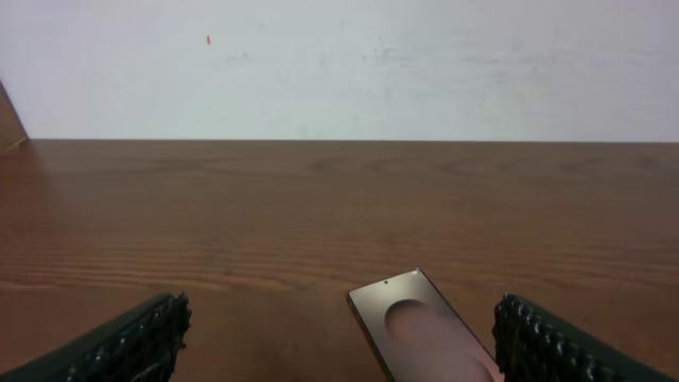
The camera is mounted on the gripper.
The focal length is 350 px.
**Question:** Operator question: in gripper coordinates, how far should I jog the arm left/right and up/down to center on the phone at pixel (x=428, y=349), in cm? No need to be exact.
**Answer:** 6 cm right, then 15 cm down

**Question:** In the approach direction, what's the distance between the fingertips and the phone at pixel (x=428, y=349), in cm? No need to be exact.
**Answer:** roughly 11 cm

